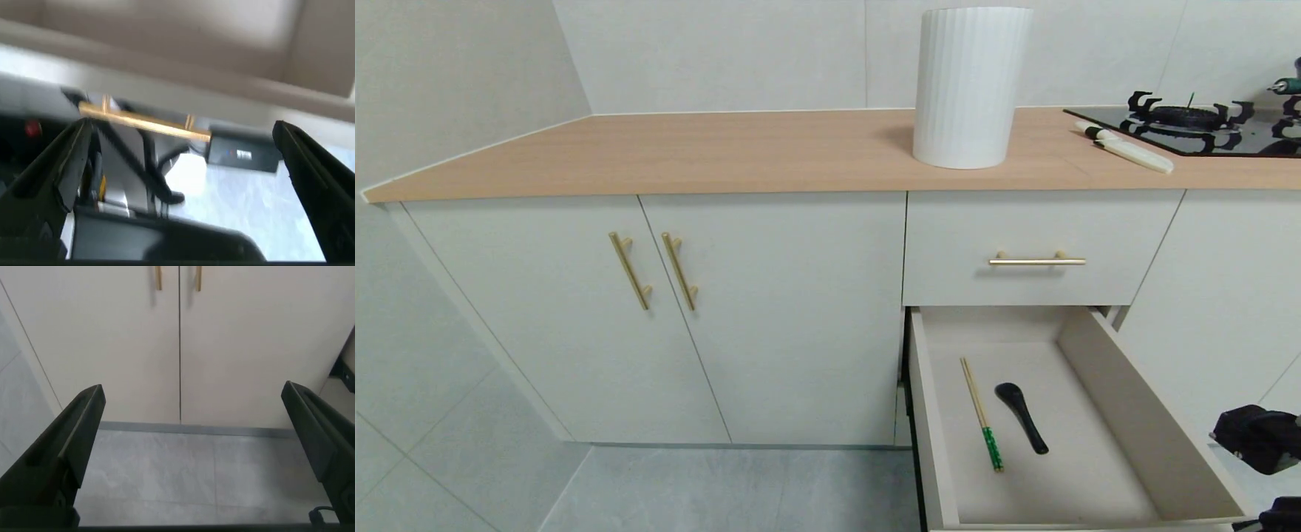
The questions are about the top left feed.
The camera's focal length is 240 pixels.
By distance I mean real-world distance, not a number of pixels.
[request] How long would a straight line from the spot at pixel <104, 244> to the spot at pixel <171, 252> be?
[reply] 7.9 centimetres
[request] Does the gap between the lens and the spot at pixel <199, 34> exceed 10 centimetres?
[reply] Yes
[request] How far off is the spot at pixel <285, 194> from the spot at pixel <279, 35>?
[reply] 59.2 centimetres
[request] What's the z-distance of the spot at pixel <285, 194> from the camera?
[reply] 77.3 centimetres
[request] What's the camera depth reading for the spot at pixel <69, 222>?
[reply] 27.3 centimetres
